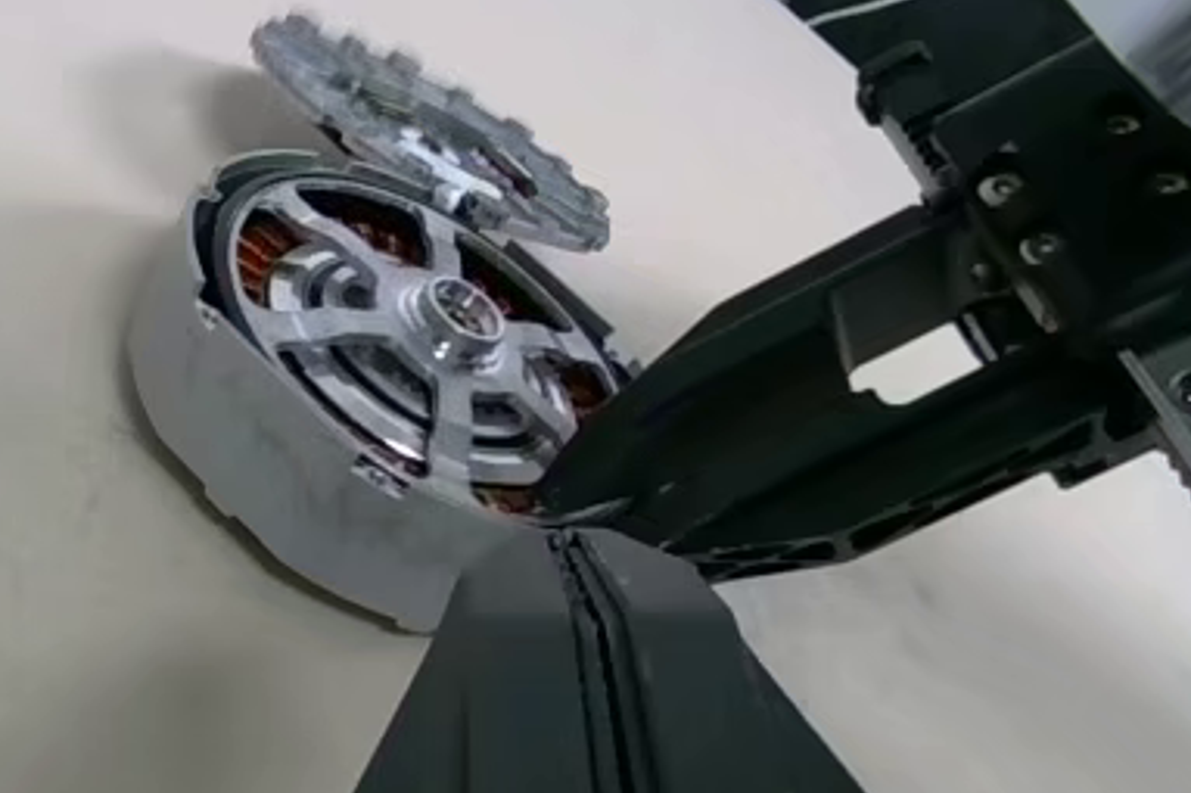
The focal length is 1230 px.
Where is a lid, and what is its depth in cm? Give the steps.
Pixel: (393, 119)
Edges: (255, 31), (604, 241)
Size in pixels = √((604 - 255)² + (241 - 31)²) = 407 px
Real size ≈ 8.9 cm
Distance = focal length · real size / size in pixels = 1230 · 8.9 / 407 = 26.9 cm
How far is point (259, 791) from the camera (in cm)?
15.2
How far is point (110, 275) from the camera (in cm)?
21.1
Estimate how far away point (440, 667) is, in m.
0.076
